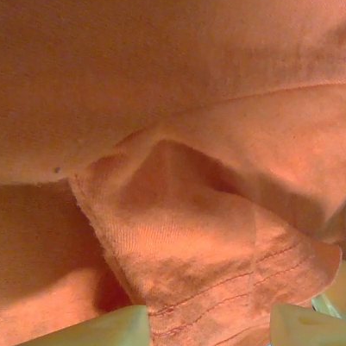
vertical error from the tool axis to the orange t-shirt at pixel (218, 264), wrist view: up: 2 mm
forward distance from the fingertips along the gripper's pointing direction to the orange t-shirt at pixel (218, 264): 21 mm
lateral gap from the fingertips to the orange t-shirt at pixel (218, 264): right: 3 mm
